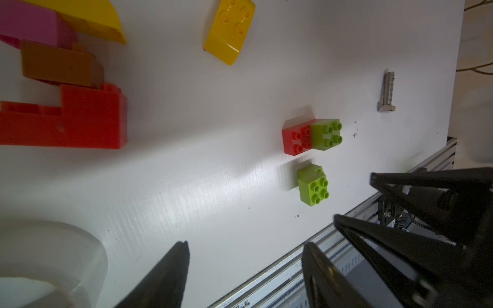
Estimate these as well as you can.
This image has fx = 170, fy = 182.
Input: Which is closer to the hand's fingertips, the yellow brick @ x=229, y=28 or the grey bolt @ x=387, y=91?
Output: Among the yellow brick @ x=229, y=28 and the grey bolt @ x=387, y=91, the end effector's fingertips are closer to the yellow brick.
